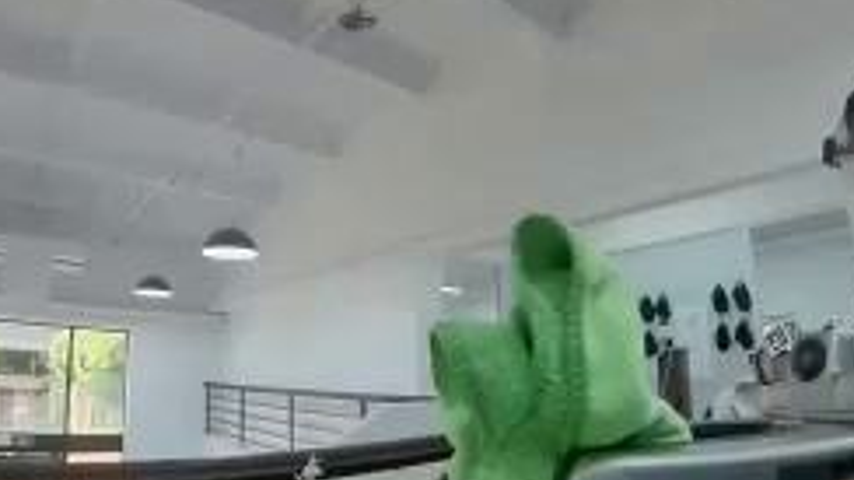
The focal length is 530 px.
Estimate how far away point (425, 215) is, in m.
4.35
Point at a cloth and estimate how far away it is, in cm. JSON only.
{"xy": [547, 383], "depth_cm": 13.5}
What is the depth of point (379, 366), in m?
4.98
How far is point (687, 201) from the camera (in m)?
2.98
